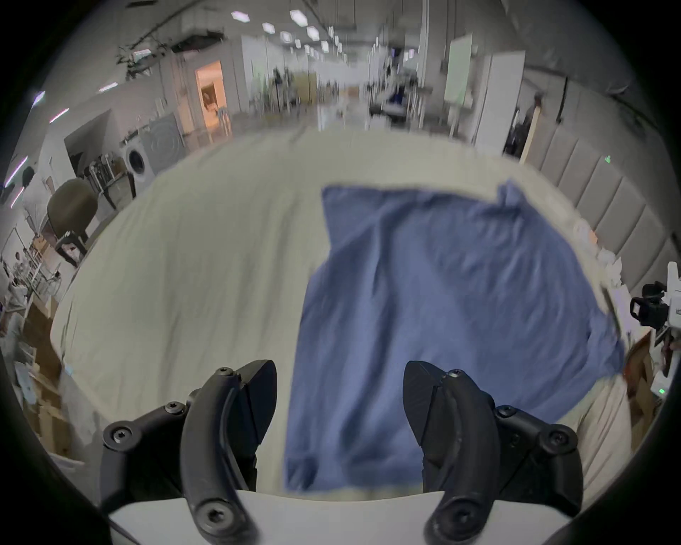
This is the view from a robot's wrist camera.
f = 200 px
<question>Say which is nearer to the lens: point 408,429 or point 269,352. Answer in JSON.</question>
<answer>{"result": "point 408,429"}</answer>
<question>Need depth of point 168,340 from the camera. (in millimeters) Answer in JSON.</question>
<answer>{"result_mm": 188}</answer>
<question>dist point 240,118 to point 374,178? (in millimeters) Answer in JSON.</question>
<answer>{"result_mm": 6798}</answer>
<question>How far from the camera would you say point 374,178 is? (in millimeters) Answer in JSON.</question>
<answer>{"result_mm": 428}</answer>
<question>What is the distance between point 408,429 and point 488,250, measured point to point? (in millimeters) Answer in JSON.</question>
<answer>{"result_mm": 308}</answer>
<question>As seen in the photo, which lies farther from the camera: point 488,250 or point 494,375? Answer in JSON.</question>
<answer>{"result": "point 488,250"}</answer>
